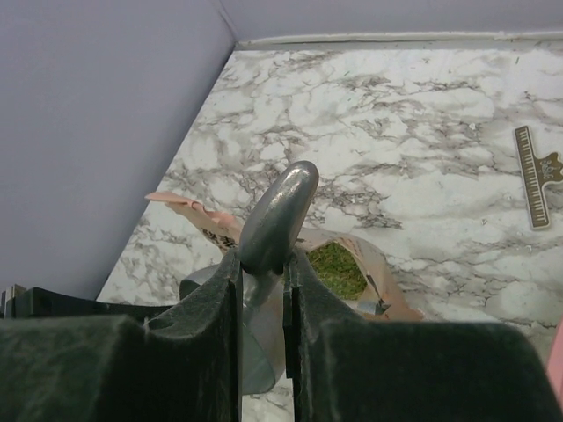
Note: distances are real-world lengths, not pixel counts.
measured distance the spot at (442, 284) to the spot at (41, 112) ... 705 mm
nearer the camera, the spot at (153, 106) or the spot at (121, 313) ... the spot at (121, 313)
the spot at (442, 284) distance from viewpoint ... 443 mm
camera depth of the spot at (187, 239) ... 681 mm
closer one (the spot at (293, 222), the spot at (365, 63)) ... the spot at (293, 222)
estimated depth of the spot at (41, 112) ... 604 mm
